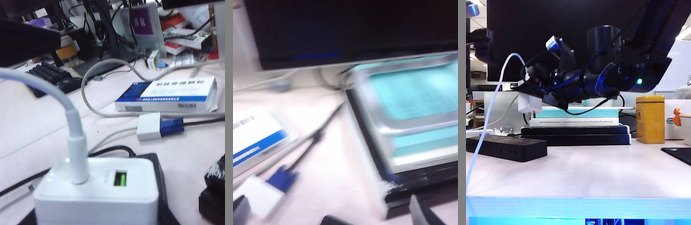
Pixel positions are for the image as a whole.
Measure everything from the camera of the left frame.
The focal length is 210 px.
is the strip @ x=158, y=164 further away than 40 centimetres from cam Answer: no
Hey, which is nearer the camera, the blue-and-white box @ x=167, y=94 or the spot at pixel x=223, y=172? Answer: the spot at pixel x=223, y=172
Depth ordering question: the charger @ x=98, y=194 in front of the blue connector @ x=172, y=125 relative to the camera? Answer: yes
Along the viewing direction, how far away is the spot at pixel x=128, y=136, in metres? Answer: 0.375 metres
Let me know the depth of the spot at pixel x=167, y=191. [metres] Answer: 0.252 metres
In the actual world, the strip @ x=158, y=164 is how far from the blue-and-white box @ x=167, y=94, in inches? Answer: 7.7 inches
